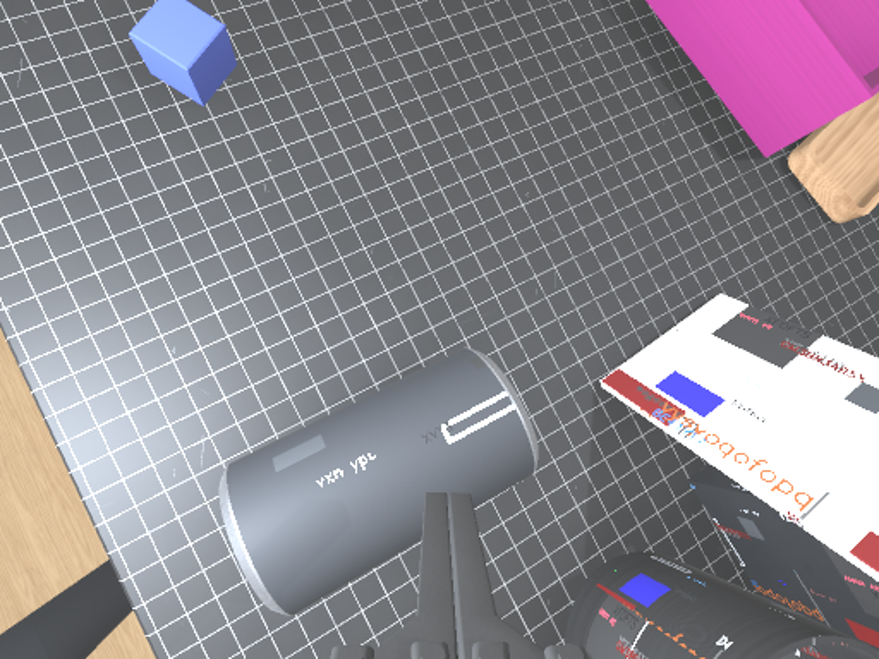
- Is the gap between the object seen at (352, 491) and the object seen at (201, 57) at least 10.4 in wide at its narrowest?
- nope
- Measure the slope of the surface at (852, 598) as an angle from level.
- approximately 90°
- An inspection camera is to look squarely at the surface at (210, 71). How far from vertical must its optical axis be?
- approximately 90°
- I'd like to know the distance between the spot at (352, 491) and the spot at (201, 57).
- approximately 8.3 in
